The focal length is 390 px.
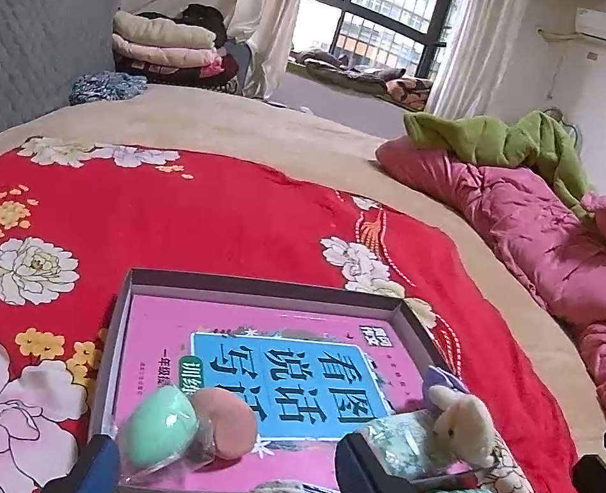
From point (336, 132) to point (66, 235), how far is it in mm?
1322

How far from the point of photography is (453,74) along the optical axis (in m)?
2.784

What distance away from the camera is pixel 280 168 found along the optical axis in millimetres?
862

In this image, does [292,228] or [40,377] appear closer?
[40,377]

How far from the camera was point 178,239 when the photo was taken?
0.454 meters

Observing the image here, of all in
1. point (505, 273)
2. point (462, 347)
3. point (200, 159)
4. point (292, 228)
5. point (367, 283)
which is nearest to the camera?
point (462, 347)

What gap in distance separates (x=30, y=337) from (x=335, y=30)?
378.4cm

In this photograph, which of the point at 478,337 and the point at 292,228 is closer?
the point at 478,337

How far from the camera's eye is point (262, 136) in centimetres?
110.4

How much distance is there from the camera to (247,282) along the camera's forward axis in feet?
1.260

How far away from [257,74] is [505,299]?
232.9 centimetres

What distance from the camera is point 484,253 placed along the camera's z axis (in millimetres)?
879

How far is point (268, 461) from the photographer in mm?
235

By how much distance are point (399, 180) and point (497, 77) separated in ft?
8.209

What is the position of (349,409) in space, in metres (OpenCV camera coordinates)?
(0.042, 0.132, 0.304)

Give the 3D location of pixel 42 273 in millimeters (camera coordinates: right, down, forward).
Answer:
(-250, 16, 319)

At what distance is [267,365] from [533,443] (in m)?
0.321

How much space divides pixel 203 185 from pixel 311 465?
1.524ft

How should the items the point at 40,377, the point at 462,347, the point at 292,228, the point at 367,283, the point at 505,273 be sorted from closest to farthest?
the point at 40,377
the point at 462,347
the point at 367,283
the point at 292,228
the point at 505,273

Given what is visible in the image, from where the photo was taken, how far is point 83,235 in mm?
398

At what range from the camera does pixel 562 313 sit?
0.733 meters

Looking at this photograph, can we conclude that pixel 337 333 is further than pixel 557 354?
No

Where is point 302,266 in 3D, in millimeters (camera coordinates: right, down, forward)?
(-1, 26, 494)
